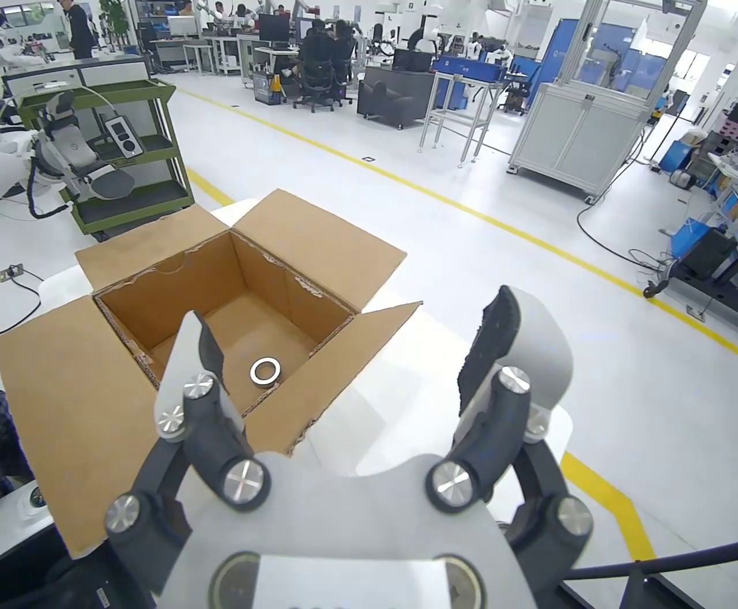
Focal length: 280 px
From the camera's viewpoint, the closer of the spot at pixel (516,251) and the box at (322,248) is the box at (322,248).
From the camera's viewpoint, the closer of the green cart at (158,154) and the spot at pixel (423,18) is the green cart at (158,154).
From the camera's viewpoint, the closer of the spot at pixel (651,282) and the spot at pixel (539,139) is the spot at pixel (651,282).
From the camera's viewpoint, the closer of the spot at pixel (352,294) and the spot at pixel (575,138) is the spot at pixel (352,294).
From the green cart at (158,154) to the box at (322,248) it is 1.52m.
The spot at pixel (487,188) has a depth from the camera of 2.59m.
